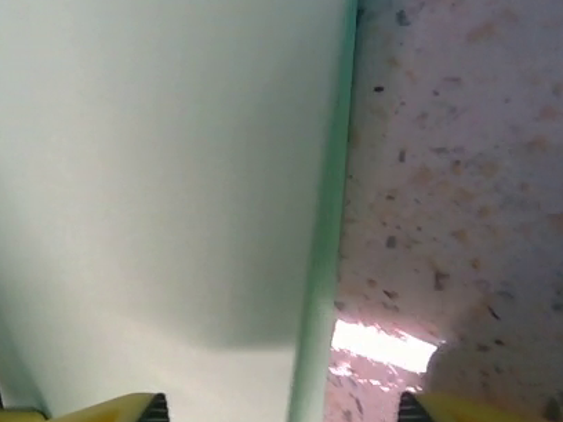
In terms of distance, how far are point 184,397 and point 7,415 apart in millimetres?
42

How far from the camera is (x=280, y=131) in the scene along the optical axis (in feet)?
0.292

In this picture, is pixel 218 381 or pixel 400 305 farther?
pixel 218 381

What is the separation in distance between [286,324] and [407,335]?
2.4 centimetres

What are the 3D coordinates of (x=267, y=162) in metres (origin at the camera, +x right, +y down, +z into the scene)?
(-0.002, -0.008, 0.092)

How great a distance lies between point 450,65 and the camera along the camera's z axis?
77mm

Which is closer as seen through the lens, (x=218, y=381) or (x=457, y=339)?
(x=457, y=339)

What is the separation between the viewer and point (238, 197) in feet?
0.314

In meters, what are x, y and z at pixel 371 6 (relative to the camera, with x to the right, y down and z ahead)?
(0.014, -0.031, 0.081)

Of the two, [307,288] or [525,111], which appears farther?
[307,288]

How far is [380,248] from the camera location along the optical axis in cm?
9.2

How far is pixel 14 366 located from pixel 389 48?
0.125 m

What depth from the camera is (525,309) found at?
3.16 inches

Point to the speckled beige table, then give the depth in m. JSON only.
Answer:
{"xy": [523, 91], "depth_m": 0.072}

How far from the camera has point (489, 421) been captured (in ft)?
0.252

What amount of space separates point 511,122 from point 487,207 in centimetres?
1.3

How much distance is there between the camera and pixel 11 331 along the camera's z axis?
0.448 ft

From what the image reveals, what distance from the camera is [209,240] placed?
0.101 meters
